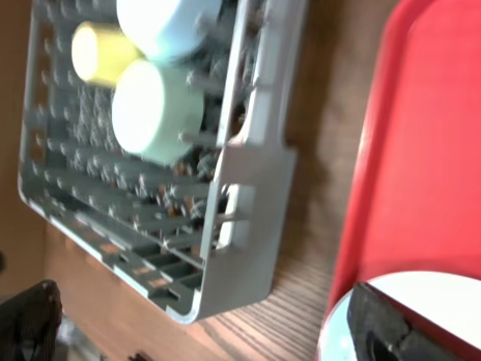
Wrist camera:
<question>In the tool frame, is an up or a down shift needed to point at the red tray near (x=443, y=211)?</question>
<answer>down</answer>
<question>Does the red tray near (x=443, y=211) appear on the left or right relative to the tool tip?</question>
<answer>right</answer>
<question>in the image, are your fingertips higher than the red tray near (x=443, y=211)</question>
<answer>no</answer>
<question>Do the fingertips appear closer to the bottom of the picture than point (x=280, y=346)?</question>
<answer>no</answer>
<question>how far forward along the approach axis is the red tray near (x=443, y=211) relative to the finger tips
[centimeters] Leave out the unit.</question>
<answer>14.3</answer>
